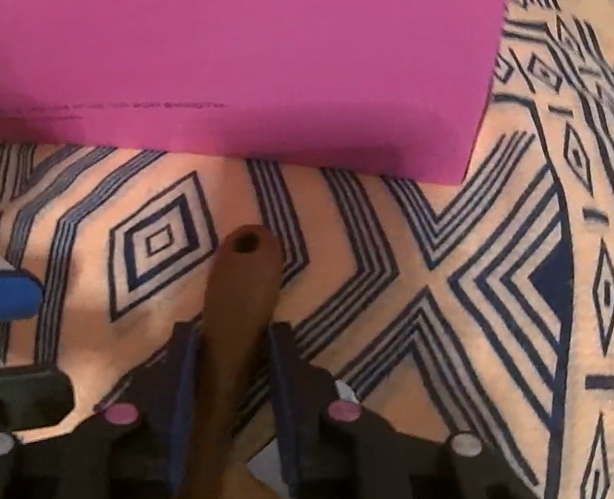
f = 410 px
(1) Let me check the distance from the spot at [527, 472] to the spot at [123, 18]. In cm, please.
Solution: 19.6 centimetres
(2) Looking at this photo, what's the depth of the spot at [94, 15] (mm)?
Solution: 115 millimetres
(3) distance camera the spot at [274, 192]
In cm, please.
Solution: 16.2 centimetres
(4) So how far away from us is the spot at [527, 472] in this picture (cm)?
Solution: 9.6 centimetres
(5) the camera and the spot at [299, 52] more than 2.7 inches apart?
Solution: yes
